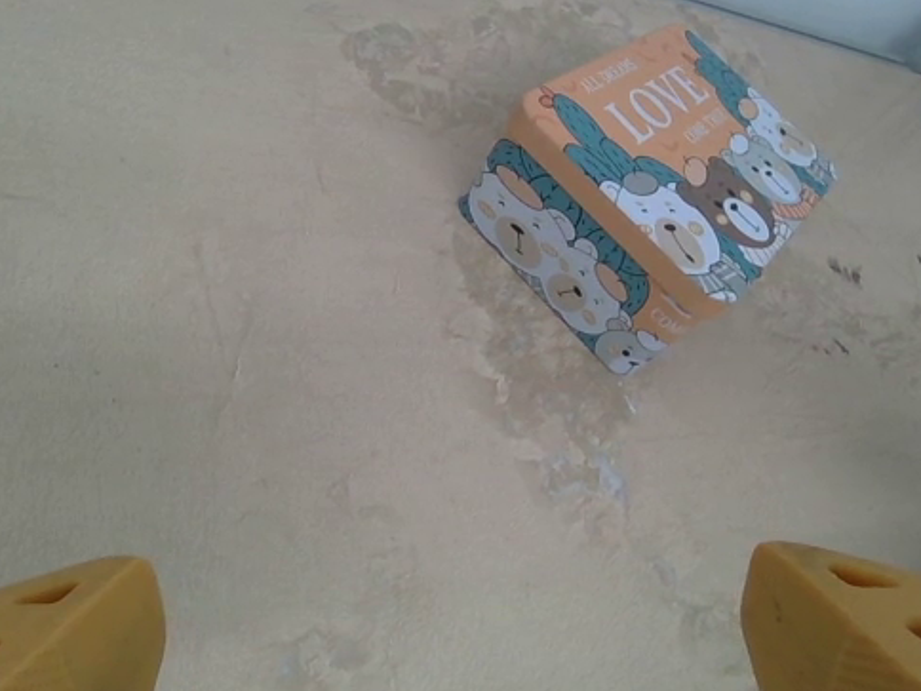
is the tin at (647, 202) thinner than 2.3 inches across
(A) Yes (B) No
(B) No
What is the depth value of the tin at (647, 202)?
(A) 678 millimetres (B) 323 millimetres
(B) 323 millimetres
